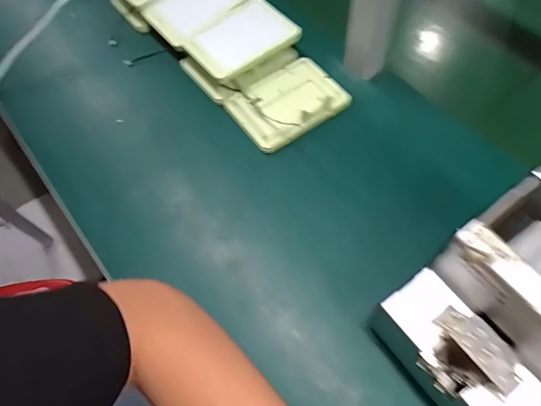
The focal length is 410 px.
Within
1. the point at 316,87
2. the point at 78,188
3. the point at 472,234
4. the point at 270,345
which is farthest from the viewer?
the point at 78,188

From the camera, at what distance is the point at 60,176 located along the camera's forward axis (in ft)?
2.569

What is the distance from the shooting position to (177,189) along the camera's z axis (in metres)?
1.004

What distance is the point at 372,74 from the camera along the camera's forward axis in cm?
54.7

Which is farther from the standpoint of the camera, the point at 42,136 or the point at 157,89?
the point at 157,89

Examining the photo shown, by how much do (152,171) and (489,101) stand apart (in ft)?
2.234

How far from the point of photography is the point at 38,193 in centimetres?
134.4

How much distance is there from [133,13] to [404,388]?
637 mm

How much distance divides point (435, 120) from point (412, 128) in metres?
0.035

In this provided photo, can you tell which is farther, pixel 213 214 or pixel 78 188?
pixel 213 214

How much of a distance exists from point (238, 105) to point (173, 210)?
1.789ft

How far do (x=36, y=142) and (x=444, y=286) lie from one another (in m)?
0.656

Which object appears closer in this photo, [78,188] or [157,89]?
[157,89]

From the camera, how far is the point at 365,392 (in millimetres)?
384

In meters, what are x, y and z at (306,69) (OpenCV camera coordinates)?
(0.049, -0.182, 0.555)

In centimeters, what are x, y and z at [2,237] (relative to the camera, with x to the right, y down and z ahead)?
(-72.9, 9.4, 111.0)

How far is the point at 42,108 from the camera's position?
61.4cm

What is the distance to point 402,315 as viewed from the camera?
0.328m

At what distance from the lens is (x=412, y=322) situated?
1.068ft

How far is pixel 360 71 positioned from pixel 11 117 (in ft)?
1.671

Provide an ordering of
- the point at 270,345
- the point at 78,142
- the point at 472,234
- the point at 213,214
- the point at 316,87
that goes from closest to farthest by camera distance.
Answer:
the point at 472,234
the point at 270,345
the point at 316,87
the point at 78,142
the point at 213,214

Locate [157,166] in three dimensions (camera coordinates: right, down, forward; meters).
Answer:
(-0.259, -0.083, 0.935)

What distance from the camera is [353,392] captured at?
1.258 ft
